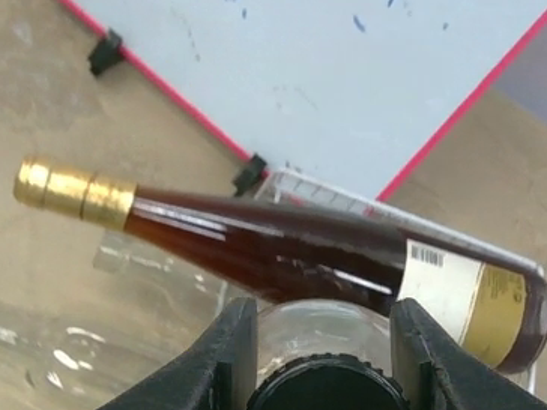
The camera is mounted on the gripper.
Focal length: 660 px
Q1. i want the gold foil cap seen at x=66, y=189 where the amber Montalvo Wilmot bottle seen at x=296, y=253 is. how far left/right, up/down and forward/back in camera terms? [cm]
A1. right: 12.5 cm, down: 3.5 cm, forward: 1.9 cm

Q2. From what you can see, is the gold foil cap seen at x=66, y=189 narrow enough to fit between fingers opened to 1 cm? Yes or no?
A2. no

